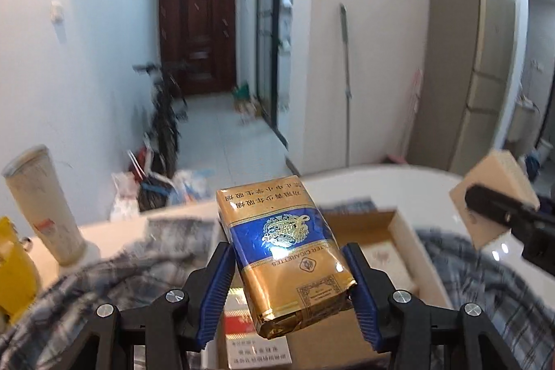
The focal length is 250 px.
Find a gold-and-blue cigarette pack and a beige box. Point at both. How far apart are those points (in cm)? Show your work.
Gold-and-blue cigarette pack: pixel (296, 278), depth ≈ 9.5 cm
Beige box: pixel (317, 350), depth ≈ 20.6 cm
Gap across the image ≈ 12.9 cm
Depth gap = 20.6 - 9.5 = 11.1 cm
Straight-line distance = √(gap across the image² + depth gap²) = √(12.9² + 11.1²) = 17.0 cm
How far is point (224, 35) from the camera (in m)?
3.250
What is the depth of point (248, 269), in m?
0.099
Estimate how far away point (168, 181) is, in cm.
139.8
